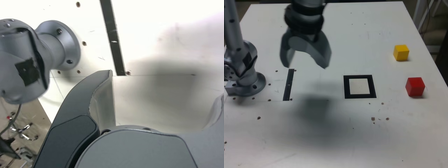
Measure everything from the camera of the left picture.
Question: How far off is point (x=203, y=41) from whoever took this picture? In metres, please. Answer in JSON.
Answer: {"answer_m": 0.20}

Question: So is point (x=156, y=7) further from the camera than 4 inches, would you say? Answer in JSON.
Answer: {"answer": true}

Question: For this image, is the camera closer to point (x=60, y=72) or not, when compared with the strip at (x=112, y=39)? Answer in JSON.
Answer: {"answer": false}

